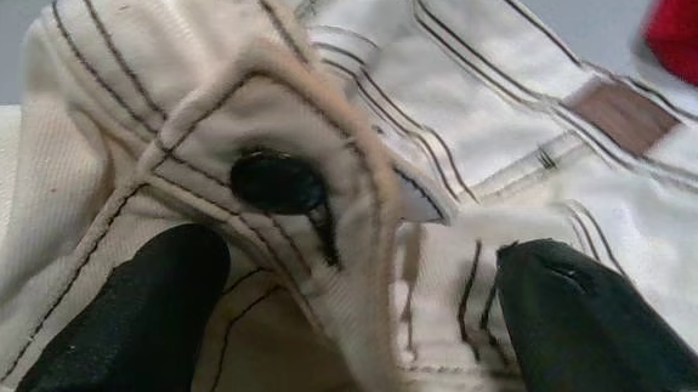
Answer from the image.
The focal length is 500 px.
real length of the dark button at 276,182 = 15 mm
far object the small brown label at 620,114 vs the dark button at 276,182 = The small brown label
